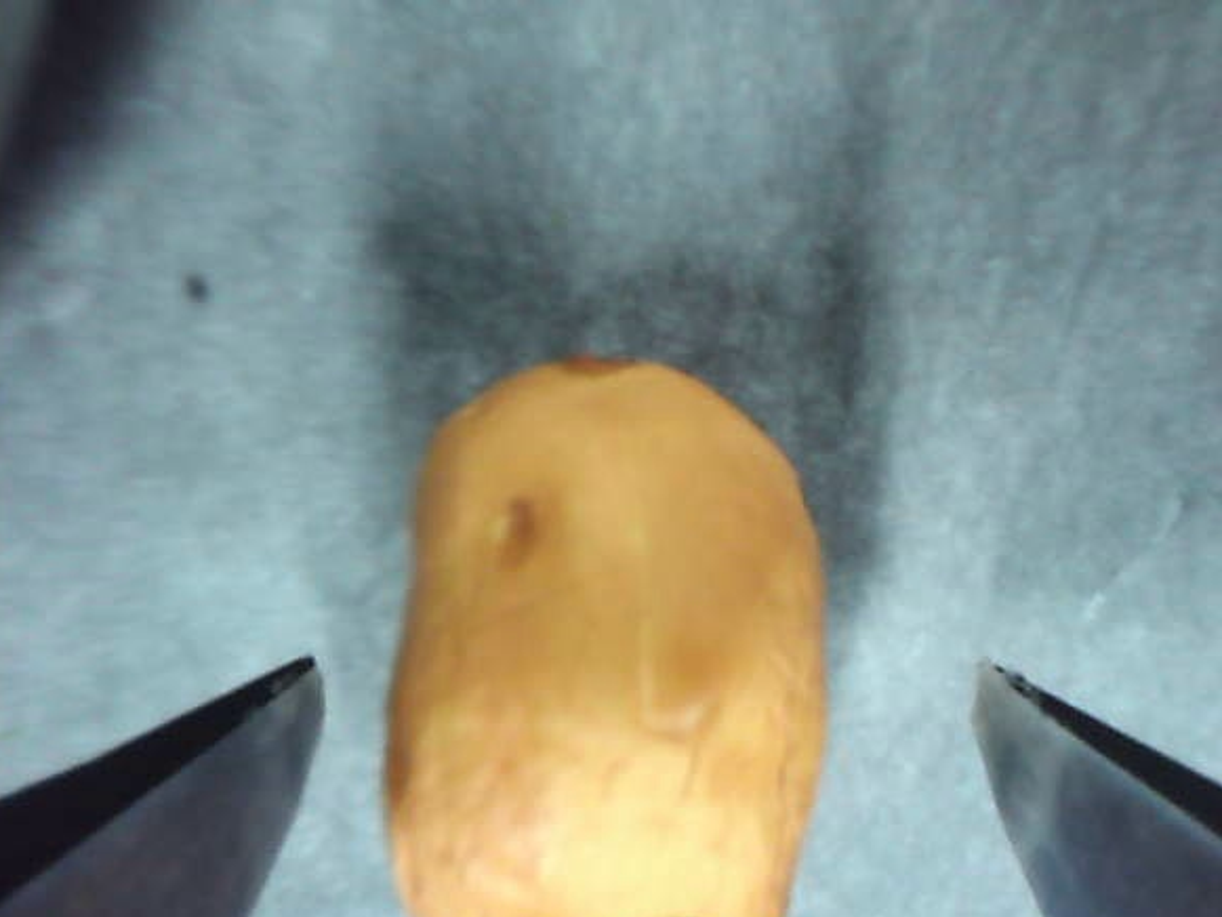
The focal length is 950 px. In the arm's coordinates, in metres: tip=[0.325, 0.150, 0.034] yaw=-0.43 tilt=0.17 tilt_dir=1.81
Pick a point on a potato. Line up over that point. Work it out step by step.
Potato: at (604, 674)
Where the gripper would land: (667, 685)
Error right in the image ≈ -0.004 m
Error up in the image ≈ 0.016 m
Image right, in the arm's axes = (cos(yaw), sin(yaw)) = (cos(-0.43), sin(-0.43)) = (0.909, -0.417)
Image up, in the arm's axes = (-sin(yaw), cos(yaw)) = (0.417, 0.909)
Move = error right * image right + error up * image up = -0.004 * (0.909, -0.417) + 0.016 * (0.417, 0.909) = (0.003, 0.016) m
New position = tip + move = (0.325, 0.150) + (0.003, 0.016) = (0.328, 0.166) m
Length of the move = sqrt(0.003^2 + 0.016^2) = 0.016 m
Lined up before moving (within 0.02 m)? 0.016 < 0.02, so yes
